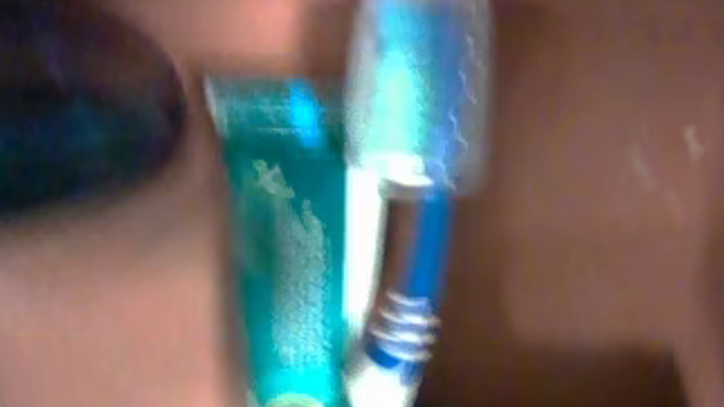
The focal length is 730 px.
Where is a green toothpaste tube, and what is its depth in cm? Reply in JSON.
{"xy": [277, 113], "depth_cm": 14.8}
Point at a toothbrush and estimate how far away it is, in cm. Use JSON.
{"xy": [421, 50], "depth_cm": 13.2}
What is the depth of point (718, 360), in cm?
14.5
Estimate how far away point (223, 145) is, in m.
0.151
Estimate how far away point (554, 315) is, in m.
0.154
